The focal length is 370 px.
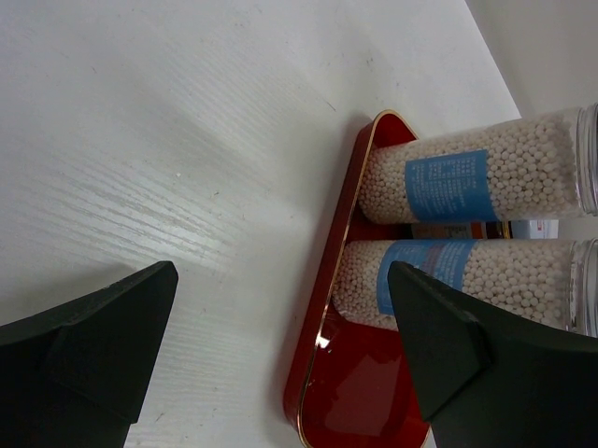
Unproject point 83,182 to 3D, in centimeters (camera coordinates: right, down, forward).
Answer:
(-8.6, -1.9, 14.9)

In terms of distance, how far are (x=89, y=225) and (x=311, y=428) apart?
0.18 metres

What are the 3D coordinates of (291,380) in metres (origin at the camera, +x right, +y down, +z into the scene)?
(0.000, 0.089, 0.215)

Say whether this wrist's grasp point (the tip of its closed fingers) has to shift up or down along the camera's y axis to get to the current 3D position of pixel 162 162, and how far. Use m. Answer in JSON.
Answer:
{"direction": "up", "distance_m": 0.048}

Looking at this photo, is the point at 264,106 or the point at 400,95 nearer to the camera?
the point at 264,106

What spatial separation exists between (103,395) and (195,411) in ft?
0.30

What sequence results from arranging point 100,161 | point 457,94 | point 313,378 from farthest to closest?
point 457,94 > point 313,378 > point 100,161

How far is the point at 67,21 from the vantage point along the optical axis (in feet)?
0.48

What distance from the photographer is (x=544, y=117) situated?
7.46 inches

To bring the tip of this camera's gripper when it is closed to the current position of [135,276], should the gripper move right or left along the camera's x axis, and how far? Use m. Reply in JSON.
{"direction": "left", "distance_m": 0.050}

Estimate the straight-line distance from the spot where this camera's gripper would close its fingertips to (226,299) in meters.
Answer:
0.06

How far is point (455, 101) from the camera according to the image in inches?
16.00

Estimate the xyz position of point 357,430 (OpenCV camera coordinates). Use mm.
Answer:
(48, 150, 268)

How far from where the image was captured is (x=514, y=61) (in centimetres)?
52.5

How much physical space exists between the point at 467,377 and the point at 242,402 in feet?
0.50

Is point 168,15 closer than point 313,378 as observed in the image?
Yes

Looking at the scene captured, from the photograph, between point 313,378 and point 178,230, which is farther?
point 313,378

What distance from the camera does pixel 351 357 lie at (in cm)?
26.4

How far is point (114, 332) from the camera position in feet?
0.34

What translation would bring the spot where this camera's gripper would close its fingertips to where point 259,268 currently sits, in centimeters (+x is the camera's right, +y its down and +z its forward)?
(-1.4, 0.6, 6.1)

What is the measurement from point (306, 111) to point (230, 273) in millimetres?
119

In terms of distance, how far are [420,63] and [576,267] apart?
26.4 cm

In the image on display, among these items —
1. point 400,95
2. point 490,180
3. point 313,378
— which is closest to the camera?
point 490,180

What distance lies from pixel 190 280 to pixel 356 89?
0.635ft

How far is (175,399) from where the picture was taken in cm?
17.3

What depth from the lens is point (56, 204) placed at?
142mm

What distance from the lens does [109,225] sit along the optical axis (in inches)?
6.12
